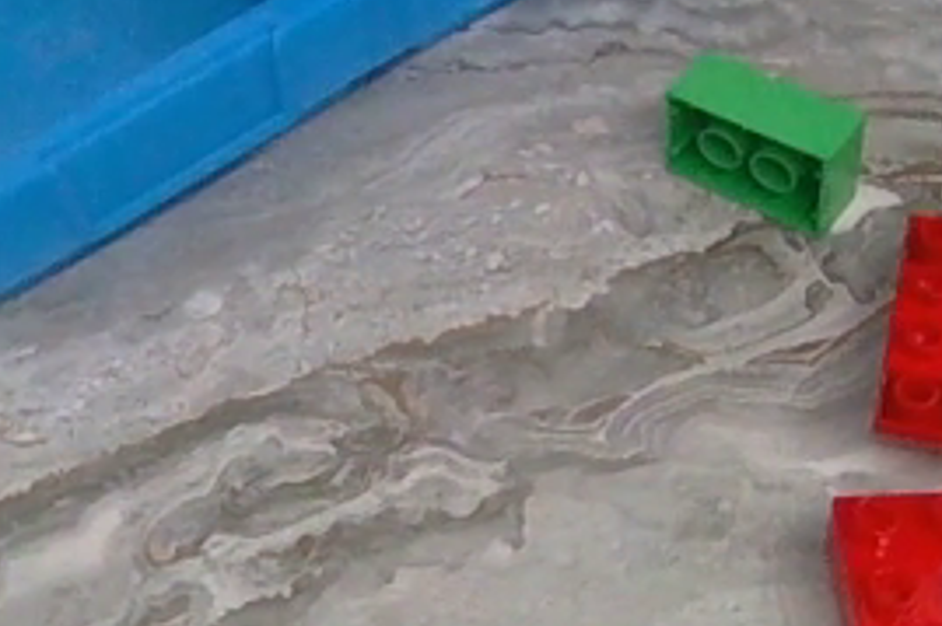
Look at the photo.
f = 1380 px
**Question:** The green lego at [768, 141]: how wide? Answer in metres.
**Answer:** 0.036 metres

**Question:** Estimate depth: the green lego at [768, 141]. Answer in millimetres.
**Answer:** 360 millimetres

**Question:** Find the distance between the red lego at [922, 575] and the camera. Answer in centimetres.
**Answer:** 28.0 centimetres

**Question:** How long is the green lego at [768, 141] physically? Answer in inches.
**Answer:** 2.0 inches

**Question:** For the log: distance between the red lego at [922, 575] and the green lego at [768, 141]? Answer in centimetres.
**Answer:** 12.1 centimetres

